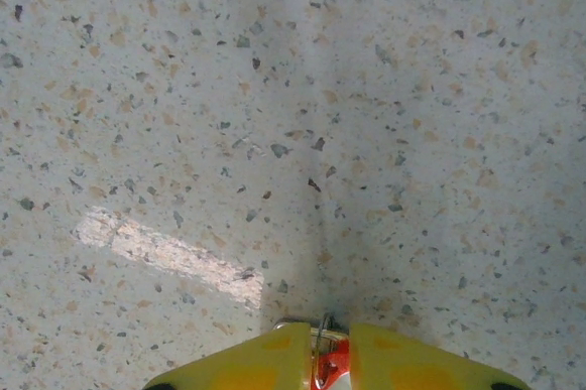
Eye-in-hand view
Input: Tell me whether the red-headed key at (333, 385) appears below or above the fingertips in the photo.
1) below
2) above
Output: 1) below
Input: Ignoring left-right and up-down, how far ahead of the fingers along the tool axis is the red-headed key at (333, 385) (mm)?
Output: 5mm.
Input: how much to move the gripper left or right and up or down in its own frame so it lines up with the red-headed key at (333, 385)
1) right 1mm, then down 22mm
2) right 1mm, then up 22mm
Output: 1) right 1mm, then down 22mm
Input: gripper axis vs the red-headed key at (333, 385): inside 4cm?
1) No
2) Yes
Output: 2) Yes
